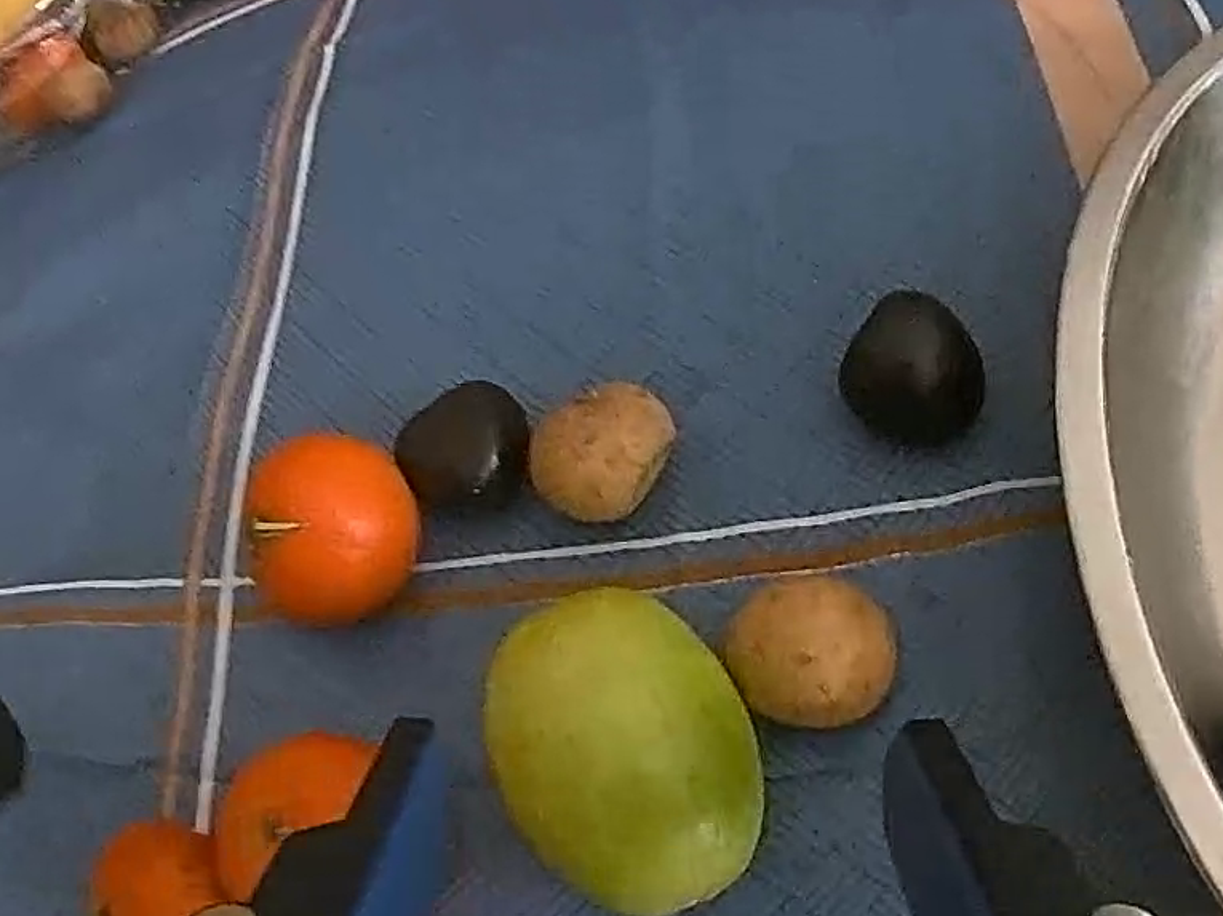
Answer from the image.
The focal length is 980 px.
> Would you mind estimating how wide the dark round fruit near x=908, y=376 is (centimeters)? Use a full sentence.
The estimated width of the dark round fruit near x=908, y=376 is 2.6 centimeters.
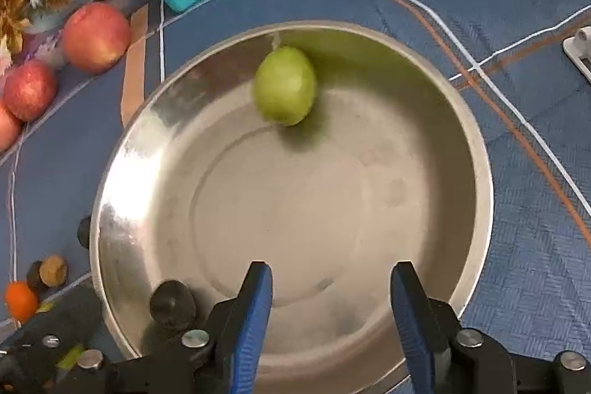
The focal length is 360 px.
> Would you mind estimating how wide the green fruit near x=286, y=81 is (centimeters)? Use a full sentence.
The estimated width of the green fruit near x=286, y=81 is 3.9 centimeters.
